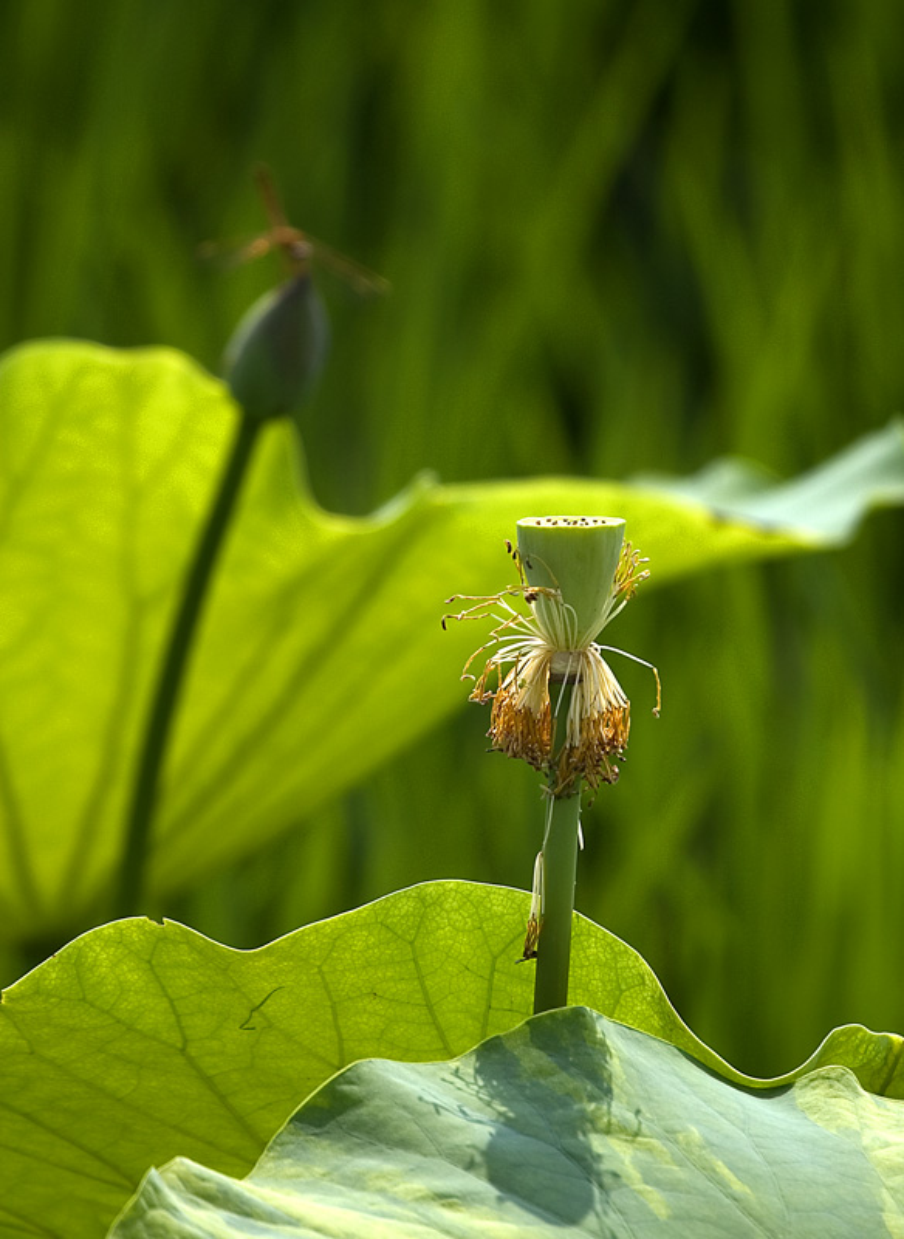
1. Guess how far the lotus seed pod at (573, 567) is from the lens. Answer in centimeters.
64.3 cm, roughly.
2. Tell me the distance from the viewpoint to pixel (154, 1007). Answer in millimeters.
Around 712 mm.
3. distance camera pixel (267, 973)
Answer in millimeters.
Maybe 715 mm.
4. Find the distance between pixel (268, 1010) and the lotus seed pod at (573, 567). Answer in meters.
0.183 m or so.
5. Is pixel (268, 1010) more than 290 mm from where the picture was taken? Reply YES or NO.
YES
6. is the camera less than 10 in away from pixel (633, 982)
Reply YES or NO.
NO
